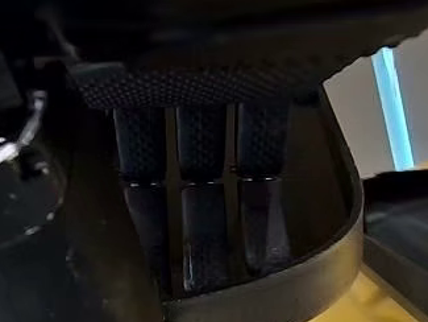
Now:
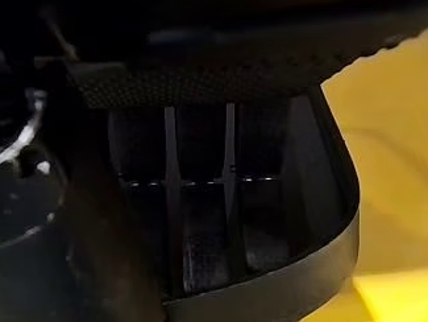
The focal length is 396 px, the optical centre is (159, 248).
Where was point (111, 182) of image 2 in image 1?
on the gripper
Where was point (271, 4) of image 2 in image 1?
on the gripper
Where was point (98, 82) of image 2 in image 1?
on the gripper
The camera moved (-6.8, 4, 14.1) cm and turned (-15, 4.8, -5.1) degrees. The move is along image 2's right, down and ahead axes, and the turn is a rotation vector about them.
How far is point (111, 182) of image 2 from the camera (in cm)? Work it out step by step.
Match in image 1: it moves with the camera, so can't triangulate
Depth by eye: about 7.1 cm
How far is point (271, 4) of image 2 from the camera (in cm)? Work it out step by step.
Match in image 1: it moves with the camera, so can't triangulate
Depth by eye: about 4.7 cm
